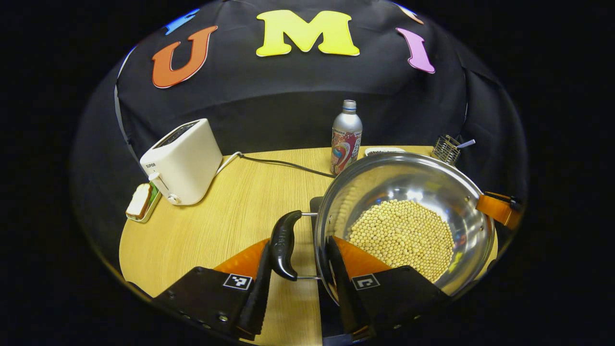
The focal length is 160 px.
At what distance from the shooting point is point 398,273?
2.39 inches

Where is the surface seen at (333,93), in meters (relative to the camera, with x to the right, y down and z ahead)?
(0.093, -0.321, 0.450)

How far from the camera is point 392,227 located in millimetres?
181

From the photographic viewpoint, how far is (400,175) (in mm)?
210

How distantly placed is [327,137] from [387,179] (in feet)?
1.283

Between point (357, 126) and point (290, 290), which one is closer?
point (290, 290)

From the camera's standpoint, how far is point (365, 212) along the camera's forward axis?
20.6cm

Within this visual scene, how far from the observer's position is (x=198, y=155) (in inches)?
11.45

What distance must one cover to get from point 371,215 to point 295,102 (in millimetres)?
447

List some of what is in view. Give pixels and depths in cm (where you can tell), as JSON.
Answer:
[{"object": "white toaster", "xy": [180, 160], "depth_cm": 22.7}, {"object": "bottle", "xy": [346, 137], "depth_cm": 27.8}, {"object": "steel pot", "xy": [408, 182], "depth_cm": 21.4}, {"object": "small dish", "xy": [140, 202]}]

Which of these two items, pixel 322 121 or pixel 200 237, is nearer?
pixel 200 237

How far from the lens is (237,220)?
0.260 metres

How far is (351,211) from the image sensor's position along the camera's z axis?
0.640ft

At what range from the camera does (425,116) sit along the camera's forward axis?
19.16 inches

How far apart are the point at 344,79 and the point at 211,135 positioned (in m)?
0.468

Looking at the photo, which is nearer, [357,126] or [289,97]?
[357,126]

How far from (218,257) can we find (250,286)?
198 mm

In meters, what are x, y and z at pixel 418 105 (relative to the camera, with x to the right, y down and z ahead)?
(0.487, -0.355, 0.466)
